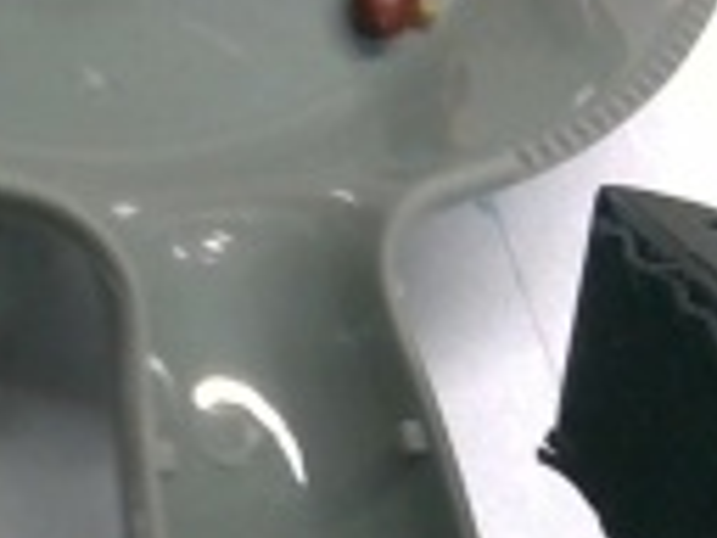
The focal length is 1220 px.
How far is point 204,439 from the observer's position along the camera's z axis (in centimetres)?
8.6

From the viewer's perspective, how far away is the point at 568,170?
17.9 centimetres

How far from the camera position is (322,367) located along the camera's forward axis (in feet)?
0.301

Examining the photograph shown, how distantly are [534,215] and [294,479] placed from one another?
0.093m

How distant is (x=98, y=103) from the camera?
12.9 centimetres

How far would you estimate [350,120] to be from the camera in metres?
0.141

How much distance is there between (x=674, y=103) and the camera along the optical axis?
19.2 centimetres

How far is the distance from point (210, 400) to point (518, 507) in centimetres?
7.2

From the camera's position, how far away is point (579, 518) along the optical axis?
6.04 inches

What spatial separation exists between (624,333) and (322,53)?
0.060 m

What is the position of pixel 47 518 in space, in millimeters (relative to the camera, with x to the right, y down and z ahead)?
(-33, 27, 125)

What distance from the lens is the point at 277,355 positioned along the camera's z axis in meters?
0.092

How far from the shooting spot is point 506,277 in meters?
0.166

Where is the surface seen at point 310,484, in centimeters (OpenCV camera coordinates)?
(-0.4, 1.5, 8.6)

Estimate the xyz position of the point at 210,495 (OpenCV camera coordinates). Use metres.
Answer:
(-0.010, 0.016, 0.083)
